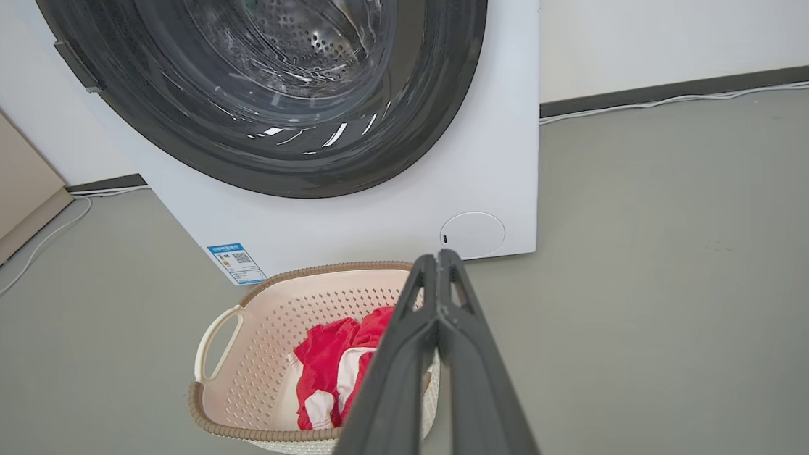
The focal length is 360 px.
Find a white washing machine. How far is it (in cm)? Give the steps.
Pixel: (304, 72)
Opposite edges: (93, 112), (538, 112)
Size in the image = 538 - 93 = 445 px
Actual size ~ 63.6 cm
Depth = focal length * actual size / size in the image = 360 * 63.6 / 445 = 51.5 cm
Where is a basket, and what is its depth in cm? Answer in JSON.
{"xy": [240, 400], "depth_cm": 48.6}
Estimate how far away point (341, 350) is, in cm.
55.2
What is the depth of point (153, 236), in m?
1.031
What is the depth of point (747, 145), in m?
0.824
